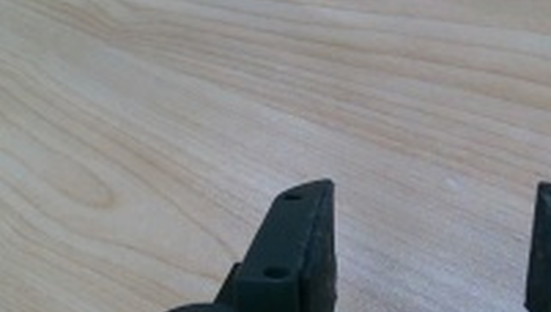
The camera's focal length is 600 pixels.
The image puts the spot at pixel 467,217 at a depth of 5.3 inches.
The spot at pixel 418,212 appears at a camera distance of 5.5 inches.
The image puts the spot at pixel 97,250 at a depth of 6.0 inches.
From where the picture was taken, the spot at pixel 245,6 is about 8.4 inches away.
